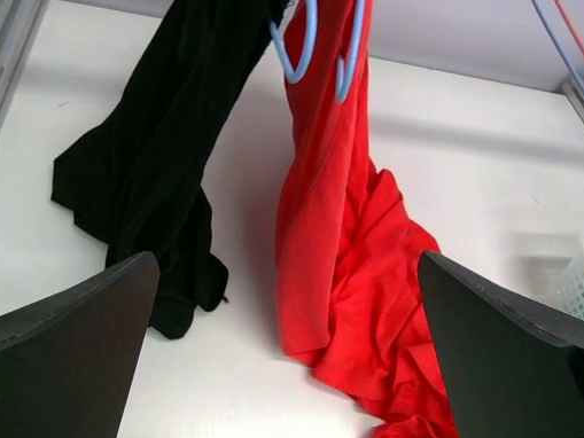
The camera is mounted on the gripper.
Input: Taking depth into account, what's the distance between the surface at <570, 201> and the surface at <579, 109> (mm)? Just the number.
Output: 284
Input: Taking depth into account, what's the distance between the surface at <246, 427> and the surface at <359, 233> (mm)? Just the number.
Output: 251
Input: Taking depth into account, what's the distance between the surface at <426, 227> and the surface at <467, 128> (mm)? Just the number.
Output: 255
Input: What's the distance to the surface at <246, 427> from the camera position (mm)? Just the number.
Output: 419
Input: Which one's further back, the surface at <570, 201> or the surface at <454, 341>?
Output: surface at <570, 201>
Input: Could you estimate how far the surface at <426, 227> is from the camera (mm)? Just the number.
Output: 618
Input: How much distance separates the camera from the surface at <579, 109> (mm)? Just the number.
Output: 907
Input: In this photo, does the surface at <467, 128> lie less than 2000 mm from the point the shot was taken from?
Output: yes
